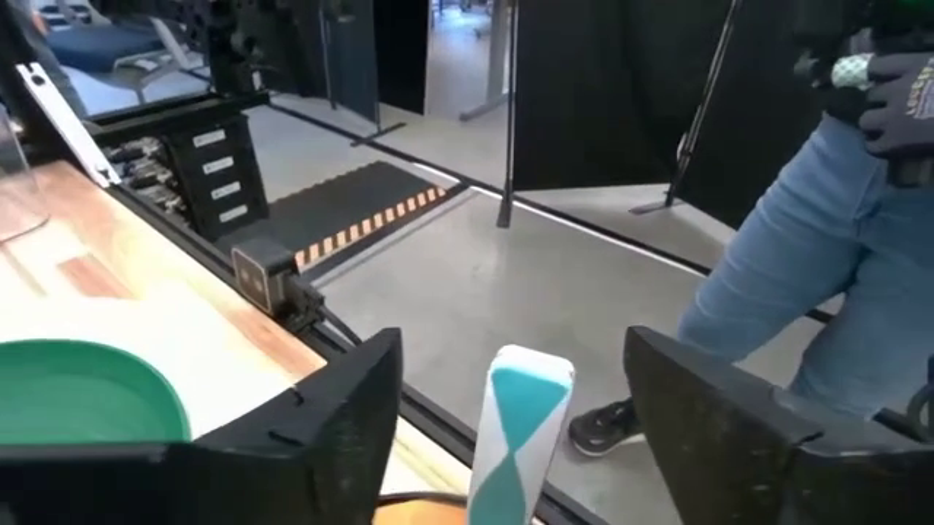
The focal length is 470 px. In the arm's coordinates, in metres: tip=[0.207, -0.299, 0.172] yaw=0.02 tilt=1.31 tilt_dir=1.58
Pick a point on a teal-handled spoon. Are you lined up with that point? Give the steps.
Teal-handled spoon: at (520, 428)
Spot straight below the gripper: below the image
Offset right in the image ~ -0.002 m
Offset up in the image ~ -0.027 m (as if seen from straight overhead; perspective puts the point's pixel above the landing spot)
Image right, in the arm's axes = (cos(yaw), sin(yaw)) = (cos(0.02), sin(0.02)) = (1.000, 0.020)
Image up, in the arm's axes = (-sin(yaw), cos(yaw)) = (-0.020, 1.000)
Move = offset right * image right + offset up * image up = -0.002 * (1.000, 0.020) + (-0.027) * (-0.020, 1.000) = (-0.001, -0.027) m
Target = tip + move = (0.207, -0.299) + (-0.001, -0.027) = (0.206, -0.326) m
Distance to move = sqrt((-0.001)**2 + (-0.027)**2) = 0.027 m
Lined up (within 0.02 m)? 0.027 >= 0.02, so no
